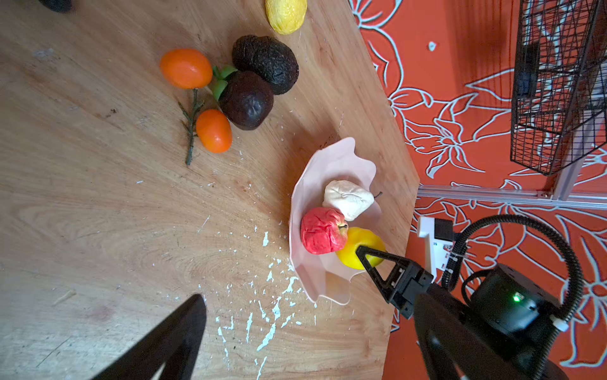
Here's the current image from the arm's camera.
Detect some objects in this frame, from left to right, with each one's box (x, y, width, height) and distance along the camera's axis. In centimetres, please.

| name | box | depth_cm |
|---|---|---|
| orange tomato | [160, 49, 52, 40] | 19.1 |
| orange tomato | [196, 109, 36, 44] | 21.4 |
| dark avocado | [218, 71, 56, 59] | 22.1 |
| dark avocado | [232, 35, 67, 60] | 24.5 |
| pink bowl | [289, 137, 92, 168] | 36.6 |
| red apple | [300, 207, 48, 48] | 31.2 |

